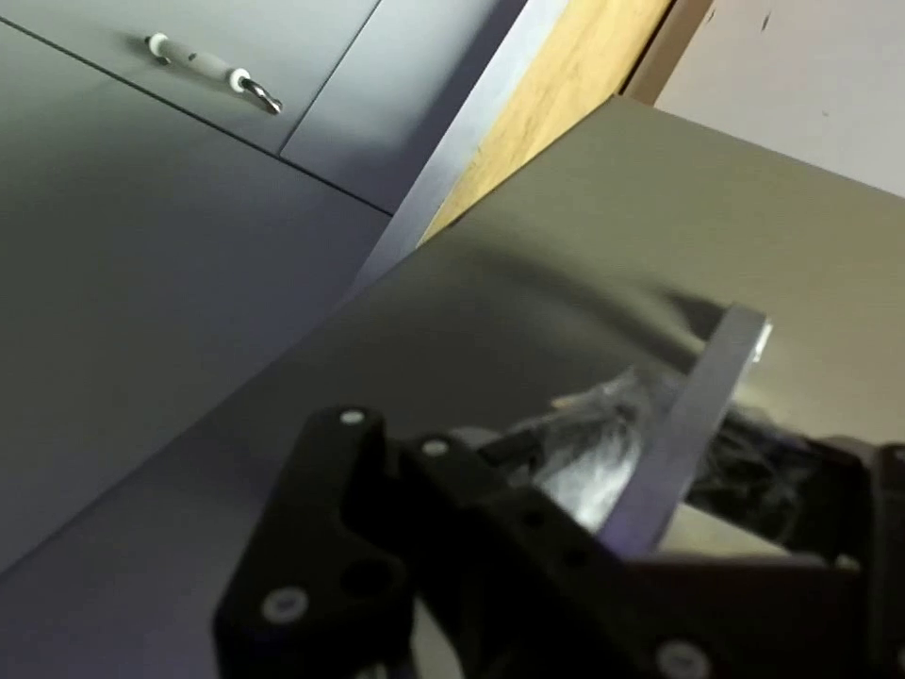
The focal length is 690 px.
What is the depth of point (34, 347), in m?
0.514
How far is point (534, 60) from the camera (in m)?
0.484
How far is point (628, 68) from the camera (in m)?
0.649
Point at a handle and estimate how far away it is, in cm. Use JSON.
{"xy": [173, 53], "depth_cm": 53.9}
